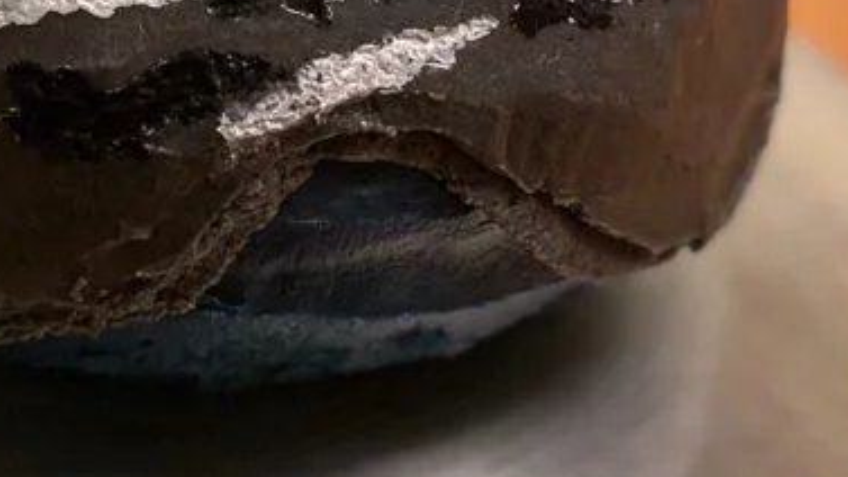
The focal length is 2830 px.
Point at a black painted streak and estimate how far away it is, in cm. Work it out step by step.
Position in the image: (124, 106)
Edge pixels: (10, 122), (277, 73)
Size in the image = sqrt((277 - 10)^2 + (122 - 73)^2) = 271 px
Physical size: about 4.4 cm
Depth = focal length * physical size / size in the image = 2830 * 4.4 / 271 = 45.9 cm
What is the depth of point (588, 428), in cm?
53.3
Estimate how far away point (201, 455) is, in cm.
52.0
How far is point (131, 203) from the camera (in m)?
0.47
